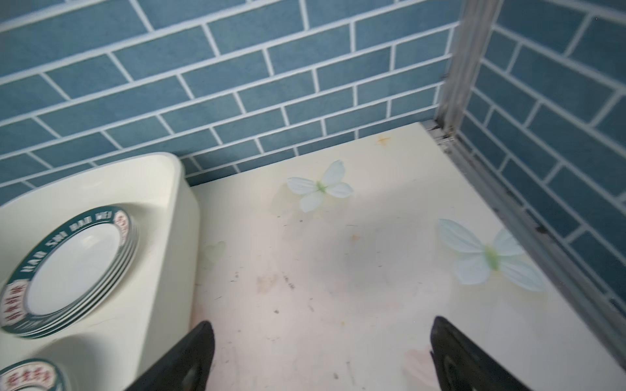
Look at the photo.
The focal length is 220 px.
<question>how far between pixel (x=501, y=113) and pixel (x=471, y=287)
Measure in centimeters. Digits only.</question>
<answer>25.9</answer>
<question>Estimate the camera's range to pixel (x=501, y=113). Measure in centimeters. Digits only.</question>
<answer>33.6</answer>
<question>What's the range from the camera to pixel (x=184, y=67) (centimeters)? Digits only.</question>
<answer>30.7</answer>
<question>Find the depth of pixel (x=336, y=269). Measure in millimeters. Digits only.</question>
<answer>282</answer>
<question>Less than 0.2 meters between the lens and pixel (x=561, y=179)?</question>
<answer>no</answer>
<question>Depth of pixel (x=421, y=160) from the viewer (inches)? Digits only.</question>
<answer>14.4</answer>
